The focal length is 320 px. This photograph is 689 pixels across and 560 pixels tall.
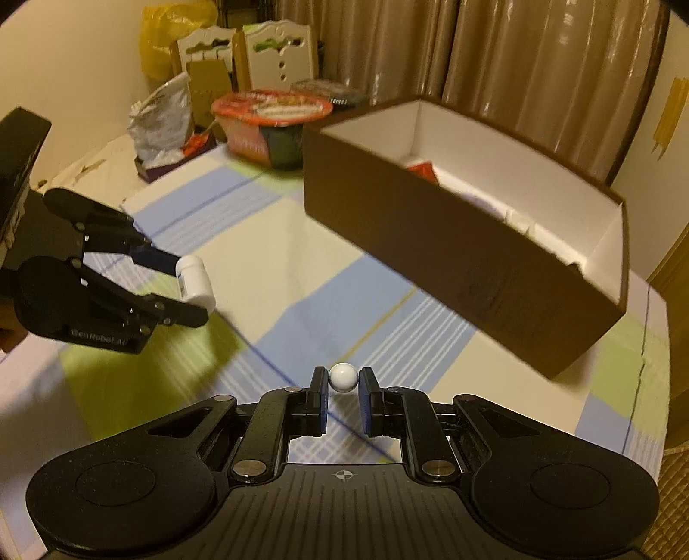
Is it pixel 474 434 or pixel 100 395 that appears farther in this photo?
pixel 100 395

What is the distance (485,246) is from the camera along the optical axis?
23.7 centimetres

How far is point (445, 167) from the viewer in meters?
0.468

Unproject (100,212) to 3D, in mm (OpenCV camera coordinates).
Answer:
(-183, -65, 185)

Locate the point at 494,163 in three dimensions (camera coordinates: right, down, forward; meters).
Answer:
(0.220, -0.197, 0.403)

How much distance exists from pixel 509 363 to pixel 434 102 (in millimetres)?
382

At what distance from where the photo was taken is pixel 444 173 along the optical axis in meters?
0.473

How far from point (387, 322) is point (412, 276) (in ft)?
0.191

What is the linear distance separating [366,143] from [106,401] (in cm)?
42.1

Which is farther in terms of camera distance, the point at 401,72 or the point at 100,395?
the point at 401,72

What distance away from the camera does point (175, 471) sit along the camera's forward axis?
0.051 m

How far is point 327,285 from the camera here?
0.321 metres

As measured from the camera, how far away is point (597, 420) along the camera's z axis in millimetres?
232

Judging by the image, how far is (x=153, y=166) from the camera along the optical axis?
87.4cm

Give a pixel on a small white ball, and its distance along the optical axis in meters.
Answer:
(343, 377), 0.134 meters

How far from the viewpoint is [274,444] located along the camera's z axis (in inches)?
2.59

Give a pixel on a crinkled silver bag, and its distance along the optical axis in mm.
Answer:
(164, 125), 908 mm

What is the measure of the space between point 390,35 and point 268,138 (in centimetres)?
120.5

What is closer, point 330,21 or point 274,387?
point 274,387
